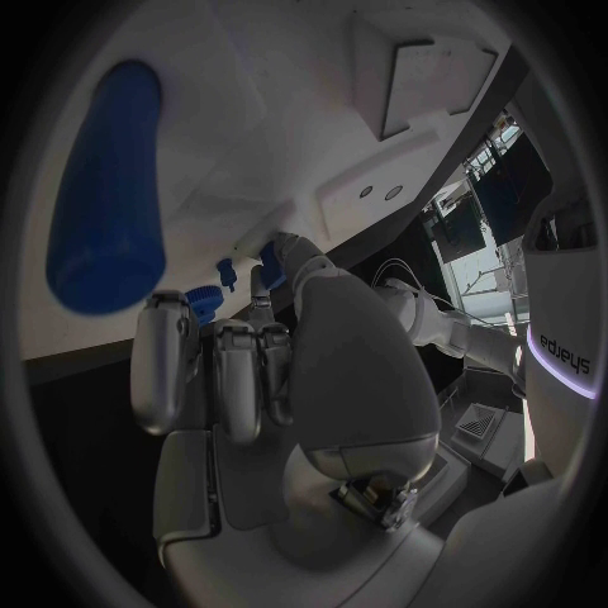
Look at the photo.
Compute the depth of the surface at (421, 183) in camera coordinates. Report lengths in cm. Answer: 17 cm
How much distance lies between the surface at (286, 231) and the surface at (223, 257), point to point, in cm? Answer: 5 cm
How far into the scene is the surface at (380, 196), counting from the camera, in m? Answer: 0.15 m
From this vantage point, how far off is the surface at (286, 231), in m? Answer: 0.13 m
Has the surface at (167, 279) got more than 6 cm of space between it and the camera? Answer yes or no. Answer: yes
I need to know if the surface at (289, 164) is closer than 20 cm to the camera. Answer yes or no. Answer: yes
